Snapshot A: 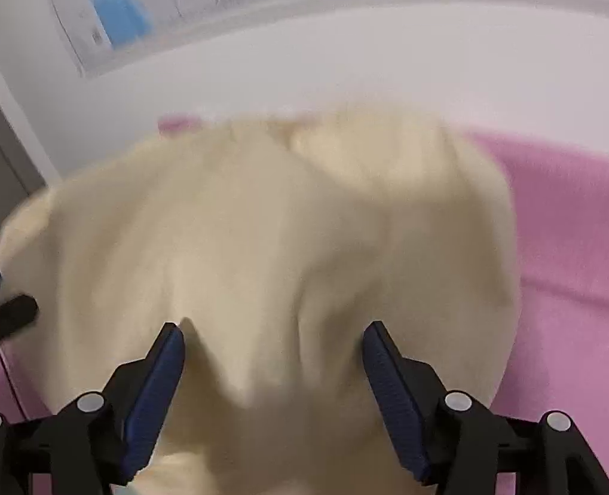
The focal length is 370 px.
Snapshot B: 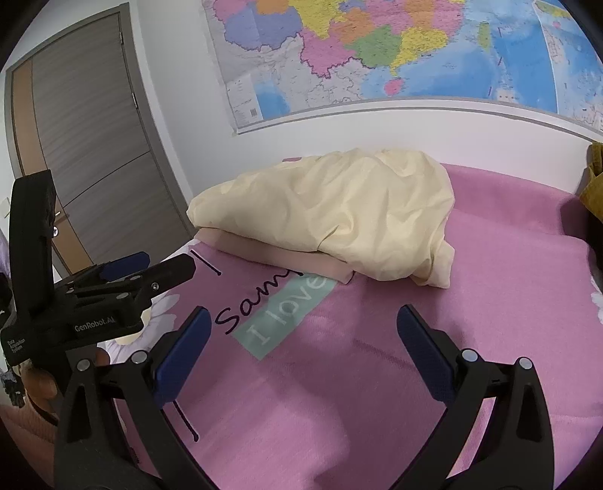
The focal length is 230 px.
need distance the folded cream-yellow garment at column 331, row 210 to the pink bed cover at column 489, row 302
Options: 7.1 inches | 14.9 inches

7.1 inches

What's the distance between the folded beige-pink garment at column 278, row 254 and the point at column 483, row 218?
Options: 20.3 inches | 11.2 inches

11.2 inches

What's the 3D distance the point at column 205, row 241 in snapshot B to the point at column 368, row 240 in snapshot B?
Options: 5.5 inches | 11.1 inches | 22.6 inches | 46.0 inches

11.1 inches

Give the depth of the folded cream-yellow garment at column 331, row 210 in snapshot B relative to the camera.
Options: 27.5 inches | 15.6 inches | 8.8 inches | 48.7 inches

8.8 inches

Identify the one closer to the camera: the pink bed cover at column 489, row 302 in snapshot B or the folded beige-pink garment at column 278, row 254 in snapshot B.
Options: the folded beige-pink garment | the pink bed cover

the pink bed cover

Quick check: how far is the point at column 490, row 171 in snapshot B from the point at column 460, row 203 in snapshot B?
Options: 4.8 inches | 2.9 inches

2.9 inches

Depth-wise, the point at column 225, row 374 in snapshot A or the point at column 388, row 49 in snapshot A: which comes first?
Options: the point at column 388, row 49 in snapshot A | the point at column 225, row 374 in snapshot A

the point at column 225, row 374 in snapshot A

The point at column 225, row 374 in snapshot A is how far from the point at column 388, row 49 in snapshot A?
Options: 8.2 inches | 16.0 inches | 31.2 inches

8.2 inches

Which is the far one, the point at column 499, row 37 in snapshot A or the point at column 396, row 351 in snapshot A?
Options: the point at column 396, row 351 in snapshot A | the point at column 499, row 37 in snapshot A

the point at column 499, row 37 in snapshot A

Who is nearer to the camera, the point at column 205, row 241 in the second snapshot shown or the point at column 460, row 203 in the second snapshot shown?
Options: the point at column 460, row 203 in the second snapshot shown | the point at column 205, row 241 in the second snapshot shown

the point at column 460, row 203 in the second snapshot shown

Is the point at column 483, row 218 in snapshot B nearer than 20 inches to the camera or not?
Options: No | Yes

Yes

